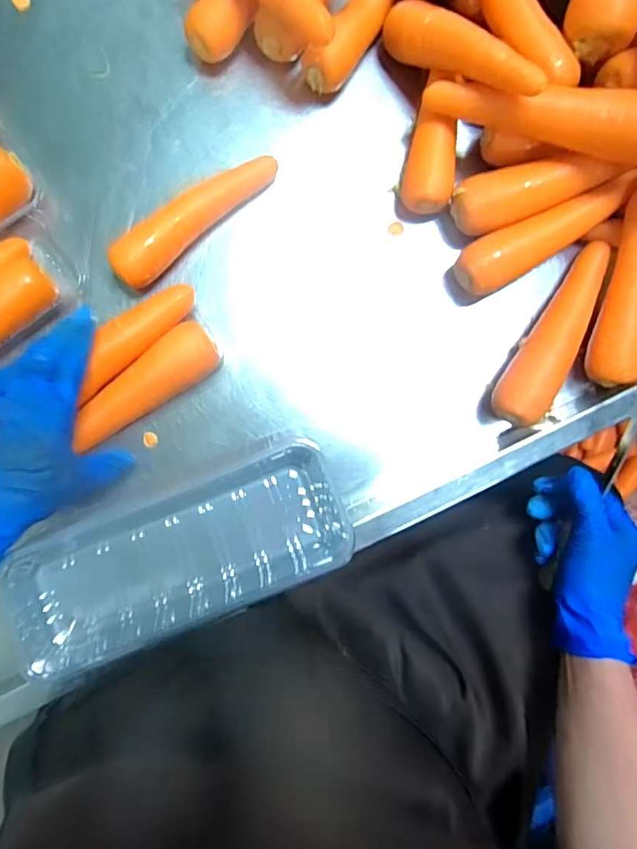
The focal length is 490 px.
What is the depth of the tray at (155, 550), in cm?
34.9
